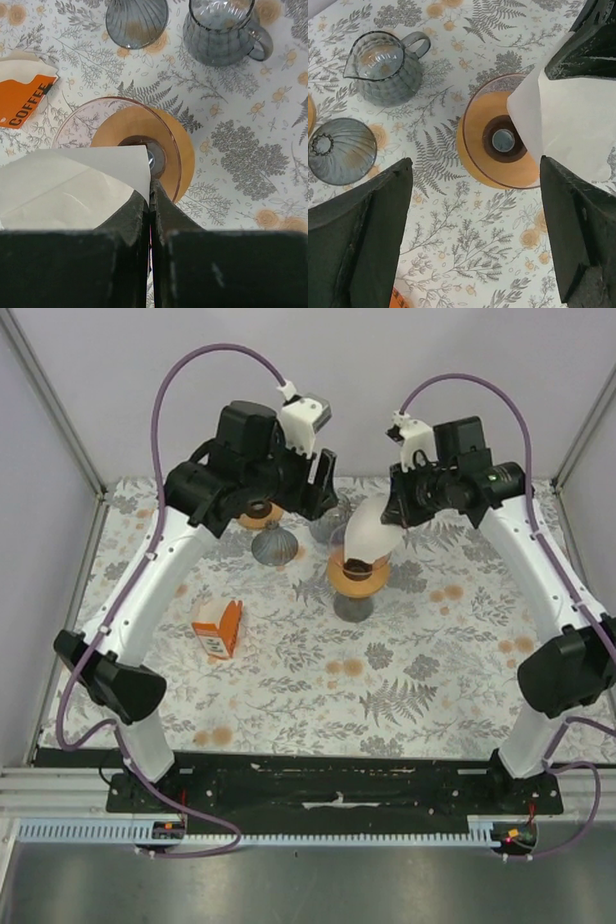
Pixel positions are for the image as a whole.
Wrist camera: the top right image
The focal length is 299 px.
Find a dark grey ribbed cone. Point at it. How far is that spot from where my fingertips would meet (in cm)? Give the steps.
Where the fingertips would meet: at (474, 165), depth ≈ 14.9 cm
Dark grey ribbed cone: at (341, 150), depth ≈ 47.6 cm
Ahead = object depth - fingertip depth = 47.6 - 14.9 = 32.7 cm
Right of the fingertips ≈ -21.8 cm
Down from the fingertips ≈ 1.9 cm
Straight-line distance = sqrt(ahead^2 + right^2 + down^2) = sqrt(32.7^2 + (-21.8)^2 + 1.9^2) = 39.3 cm
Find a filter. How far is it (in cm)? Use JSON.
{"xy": [573, 122], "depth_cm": 24.0}
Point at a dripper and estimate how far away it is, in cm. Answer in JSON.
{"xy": [486, 163], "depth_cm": 35.3}
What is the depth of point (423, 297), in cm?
44.8
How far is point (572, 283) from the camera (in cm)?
9.8
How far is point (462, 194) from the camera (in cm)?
48.3
